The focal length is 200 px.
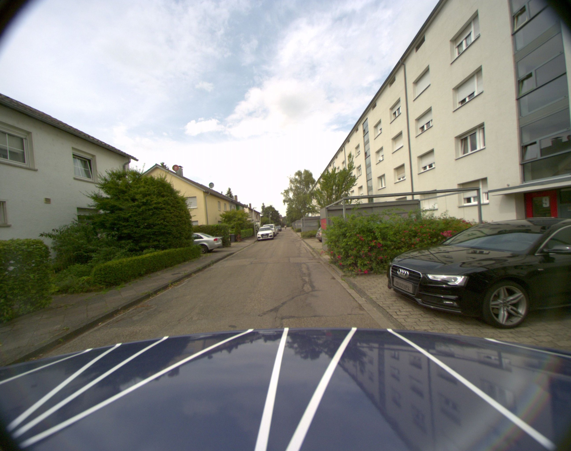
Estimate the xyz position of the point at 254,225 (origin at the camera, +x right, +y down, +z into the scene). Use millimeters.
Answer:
(-4938, -315, 30523)

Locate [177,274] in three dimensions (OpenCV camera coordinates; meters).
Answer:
(-4.20, 1.81, 7.73)

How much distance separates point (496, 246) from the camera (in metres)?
4.23

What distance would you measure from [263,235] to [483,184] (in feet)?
58.8

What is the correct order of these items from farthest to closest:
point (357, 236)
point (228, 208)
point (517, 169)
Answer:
point (228, 208) → point (517, 169) → point (357, 236)

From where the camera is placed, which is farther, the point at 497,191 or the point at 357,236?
the point at 497,191

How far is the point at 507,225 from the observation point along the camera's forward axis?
9.25m

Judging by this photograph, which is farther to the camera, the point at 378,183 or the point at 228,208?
the point at 228,208

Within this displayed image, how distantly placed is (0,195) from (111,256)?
3714 millimetres

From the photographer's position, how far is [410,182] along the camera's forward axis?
53.3ft

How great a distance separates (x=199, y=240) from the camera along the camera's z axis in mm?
13165

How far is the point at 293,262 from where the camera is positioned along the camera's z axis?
905 cm

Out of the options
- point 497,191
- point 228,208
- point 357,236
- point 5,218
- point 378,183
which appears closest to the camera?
point 357,236

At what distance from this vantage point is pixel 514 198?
892 cm

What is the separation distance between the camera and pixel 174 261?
29.1ft

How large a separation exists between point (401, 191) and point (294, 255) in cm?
1275

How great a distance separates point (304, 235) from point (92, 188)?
16.8 meters

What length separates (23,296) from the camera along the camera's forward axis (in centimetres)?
384

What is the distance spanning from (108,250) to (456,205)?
57.4ft

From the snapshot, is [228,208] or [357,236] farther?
[228,208]

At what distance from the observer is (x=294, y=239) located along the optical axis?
2202cm

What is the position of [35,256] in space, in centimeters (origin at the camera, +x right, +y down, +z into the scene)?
(-515, 60, 411)

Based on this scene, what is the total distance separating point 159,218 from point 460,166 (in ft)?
52.3
